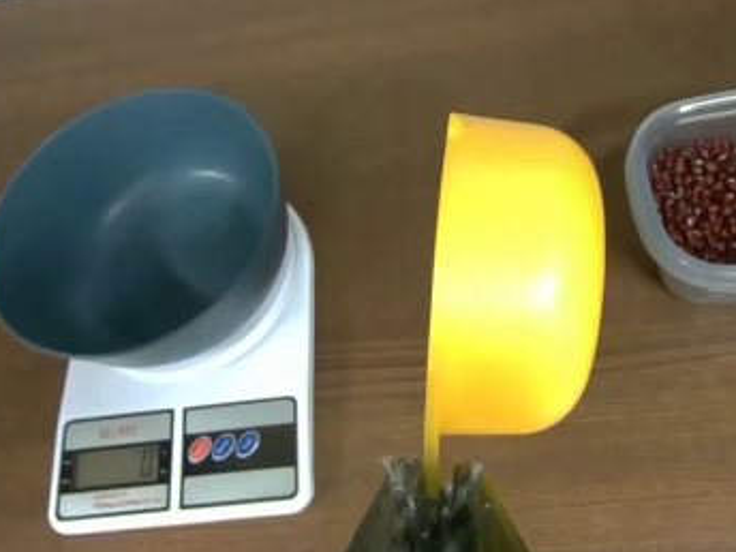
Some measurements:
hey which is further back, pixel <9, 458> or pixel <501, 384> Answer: Pixel <9, 458>
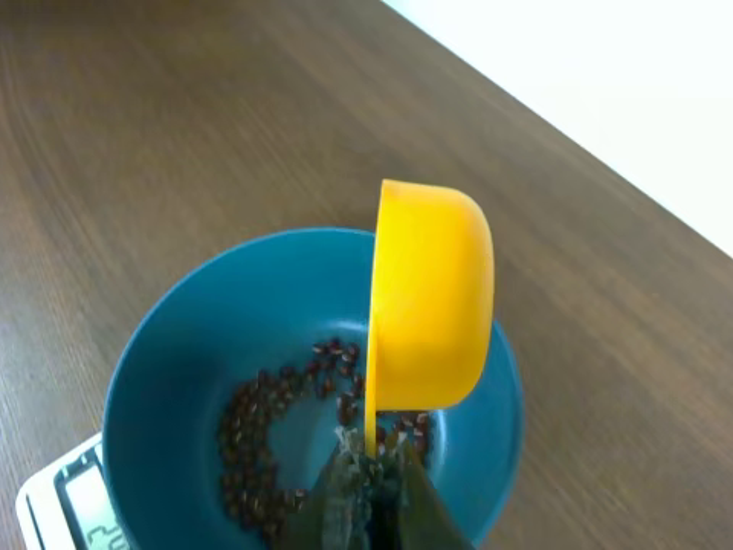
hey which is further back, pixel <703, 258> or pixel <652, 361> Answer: Pixel <703, 258>
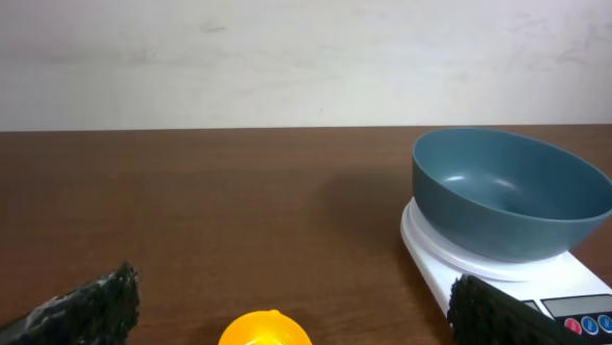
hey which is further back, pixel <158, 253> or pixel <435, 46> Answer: Pixel <435, 46>
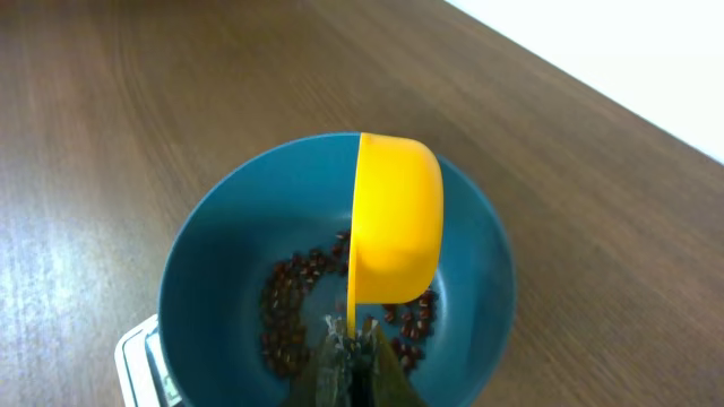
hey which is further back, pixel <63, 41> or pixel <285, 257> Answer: Pixel <63, 41>
